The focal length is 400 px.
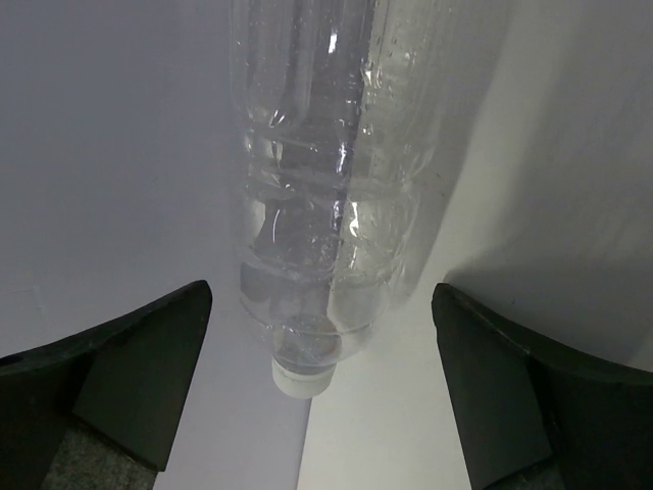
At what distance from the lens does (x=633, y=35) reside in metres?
0.080

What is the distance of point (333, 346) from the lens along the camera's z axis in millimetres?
160

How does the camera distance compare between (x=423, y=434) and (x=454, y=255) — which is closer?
(x=454, y=255)

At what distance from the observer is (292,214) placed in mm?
147

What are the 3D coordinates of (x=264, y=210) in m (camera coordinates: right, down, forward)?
(-0.027, -0.012, 0.153)

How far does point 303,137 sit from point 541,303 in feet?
0.292

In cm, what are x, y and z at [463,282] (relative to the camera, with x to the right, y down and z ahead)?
(4.2, 1.3, 13.0)

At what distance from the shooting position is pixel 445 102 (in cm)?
11.5

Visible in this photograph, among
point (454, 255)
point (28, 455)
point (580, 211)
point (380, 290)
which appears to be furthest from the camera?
point (380, 290)

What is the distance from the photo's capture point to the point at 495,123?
0.345ft

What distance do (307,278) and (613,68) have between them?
0.111 m

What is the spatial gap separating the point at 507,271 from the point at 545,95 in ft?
0.160

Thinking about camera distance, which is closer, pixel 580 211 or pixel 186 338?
pixel 580 211

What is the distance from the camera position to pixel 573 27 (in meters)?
0.086

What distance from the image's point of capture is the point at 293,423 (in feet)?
0.865

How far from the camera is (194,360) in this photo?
0.133m

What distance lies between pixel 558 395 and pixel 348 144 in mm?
92
